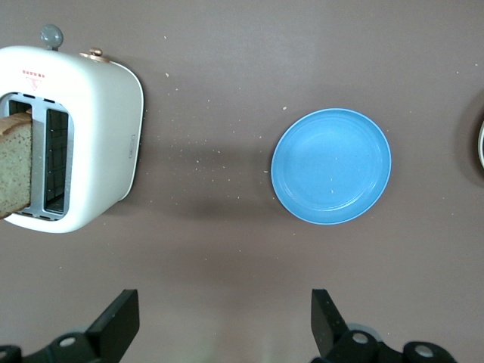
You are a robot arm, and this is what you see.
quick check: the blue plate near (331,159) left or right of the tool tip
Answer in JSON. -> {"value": "right"}
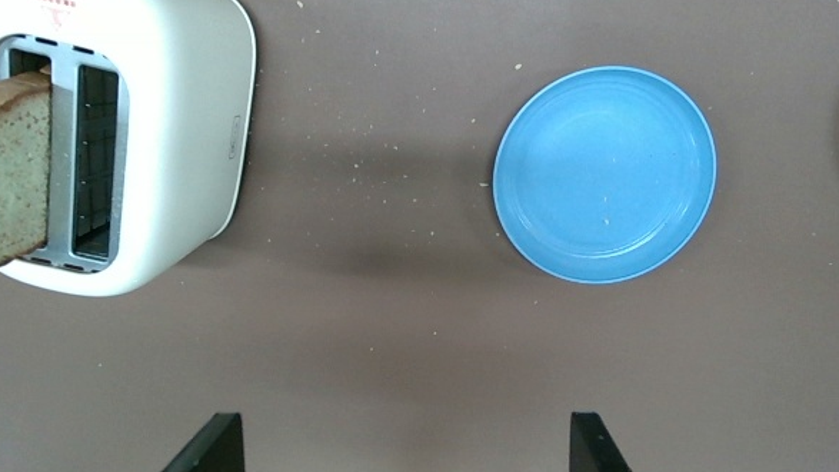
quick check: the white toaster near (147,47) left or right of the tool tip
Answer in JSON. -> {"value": "left"}
